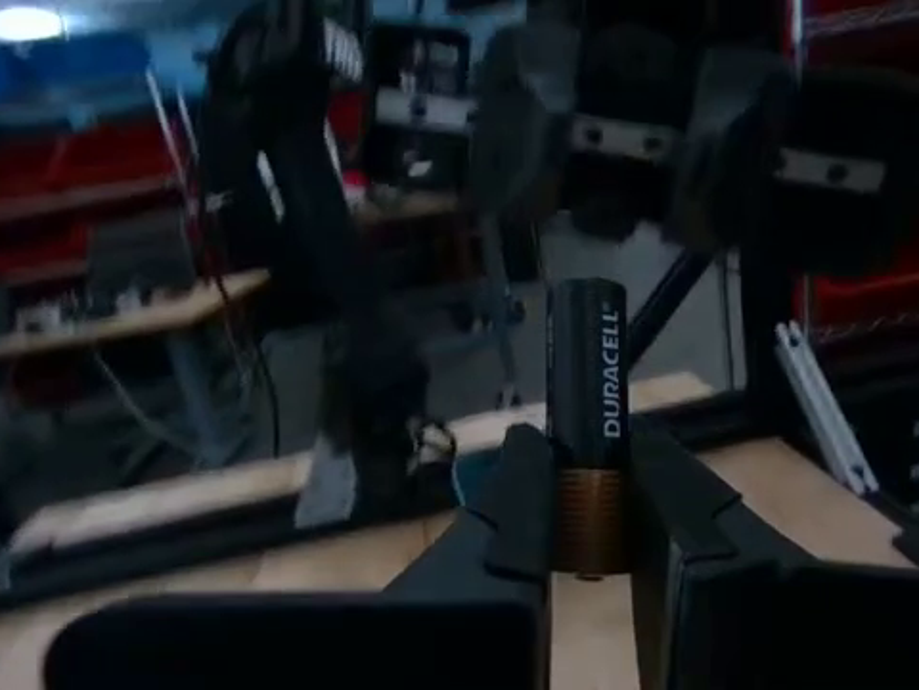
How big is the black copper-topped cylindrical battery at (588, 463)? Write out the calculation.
Actual span: about 4.5 cm
Edges: (588, 280), (588, 574)
Span in pixels = 574 - 280 = 294 px
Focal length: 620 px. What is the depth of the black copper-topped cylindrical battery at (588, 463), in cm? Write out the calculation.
Depth = focal length * actual span / span in pixels = 620 * 4.5 / 294 = 9.5 cm
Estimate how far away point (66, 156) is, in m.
3.03
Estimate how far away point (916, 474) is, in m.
0.59
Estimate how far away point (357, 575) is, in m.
0.48
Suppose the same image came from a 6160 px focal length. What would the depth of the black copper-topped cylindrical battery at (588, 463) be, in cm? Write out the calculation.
Depth = focal length * actual span / span in pixels = 6160 * 4.5 / 294 = 94.3 cm
